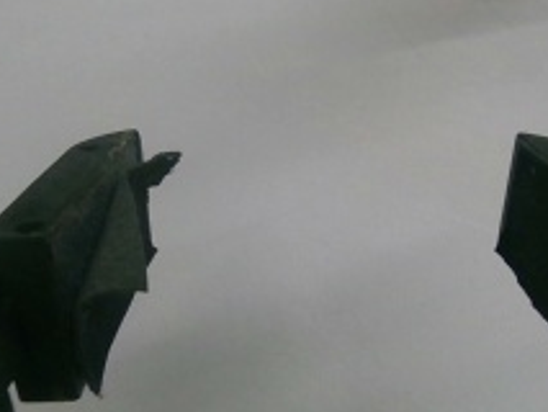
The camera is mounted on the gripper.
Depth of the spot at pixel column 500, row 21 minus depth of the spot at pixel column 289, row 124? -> 5.8 centimeters
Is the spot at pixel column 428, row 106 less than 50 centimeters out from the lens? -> yes
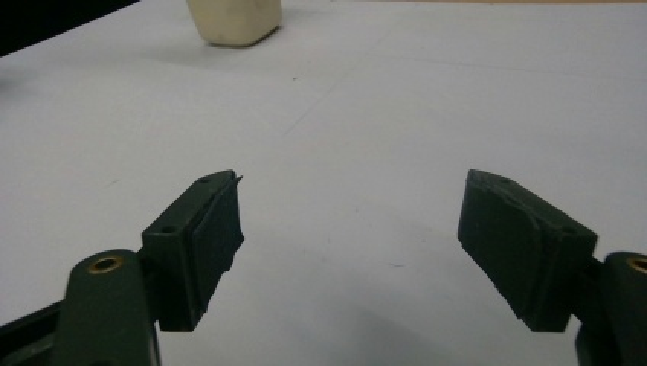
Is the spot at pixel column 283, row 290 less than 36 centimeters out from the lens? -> yes
